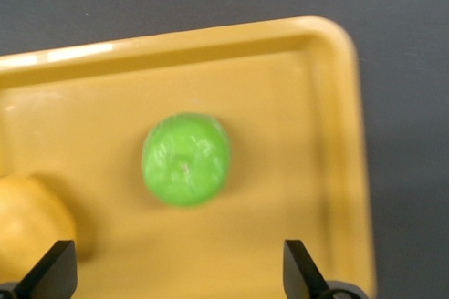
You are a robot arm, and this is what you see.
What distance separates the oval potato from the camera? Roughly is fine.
27 cm.

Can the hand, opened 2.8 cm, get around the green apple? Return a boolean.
false

